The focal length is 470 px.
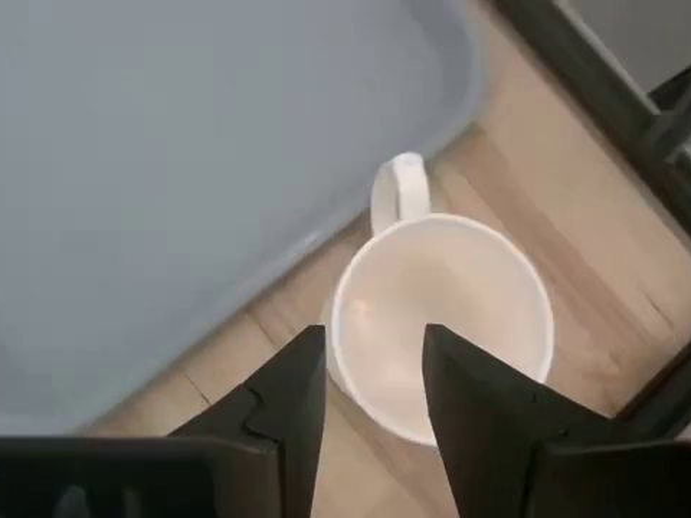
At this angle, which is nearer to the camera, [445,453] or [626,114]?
[445,453]

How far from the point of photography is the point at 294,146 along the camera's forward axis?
27.6 cm

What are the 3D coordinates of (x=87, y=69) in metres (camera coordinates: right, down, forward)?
(-0.150, -0.110, 0.266)

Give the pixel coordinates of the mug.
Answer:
(408,295)

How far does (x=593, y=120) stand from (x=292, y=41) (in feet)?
0.666

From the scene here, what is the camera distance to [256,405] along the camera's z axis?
67 millimetres

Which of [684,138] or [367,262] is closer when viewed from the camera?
[367,262]

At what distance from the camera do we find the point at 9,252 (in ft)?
0.792

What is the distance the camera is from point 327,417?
0.255 m

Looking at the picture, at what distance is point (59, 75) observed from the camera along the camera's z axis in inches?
10.35

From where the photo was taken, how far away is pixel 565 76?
12.41 inches

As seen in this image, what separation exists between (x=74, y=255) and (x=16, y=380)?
6.8cm

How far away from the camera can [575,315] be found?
28.8cm

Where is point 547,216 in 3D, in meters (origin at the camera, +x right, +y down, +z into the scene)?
(0.127, -0.027, 0.297)

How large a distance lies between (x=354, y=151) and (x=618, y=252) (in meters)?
0.179

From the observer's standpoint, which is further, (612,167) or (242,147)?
(612,167)

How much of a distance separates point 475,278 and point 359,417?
106 mm

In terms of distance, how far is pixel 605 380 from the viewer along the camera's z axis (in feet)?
0.929
